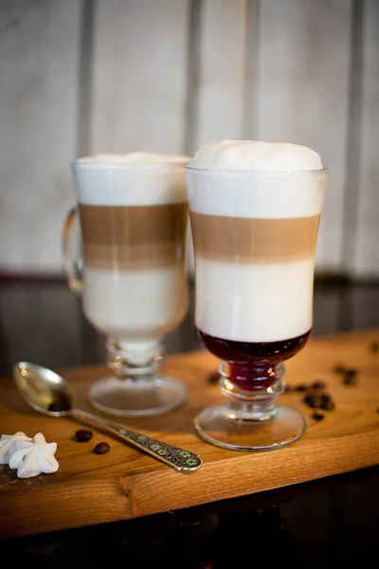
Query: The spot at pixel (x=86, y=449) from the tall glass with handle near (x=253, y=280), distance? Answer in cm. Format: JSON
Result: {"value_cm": 12.8}
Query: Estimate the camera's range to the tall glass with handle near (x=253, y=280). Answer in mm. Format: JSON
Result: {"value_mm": 538}
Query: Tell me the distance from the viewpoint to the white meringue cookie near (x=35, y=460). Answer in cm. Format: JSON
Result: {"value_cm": 51.5}
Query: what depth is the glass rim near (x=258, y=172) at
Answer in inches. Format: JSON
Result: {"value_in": 20.2}
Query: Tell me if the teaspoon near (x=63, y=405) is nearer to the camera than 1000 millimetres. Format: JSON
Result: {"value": true}
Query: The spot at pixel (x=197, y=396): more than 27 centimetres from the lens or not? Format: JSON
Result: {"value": true}
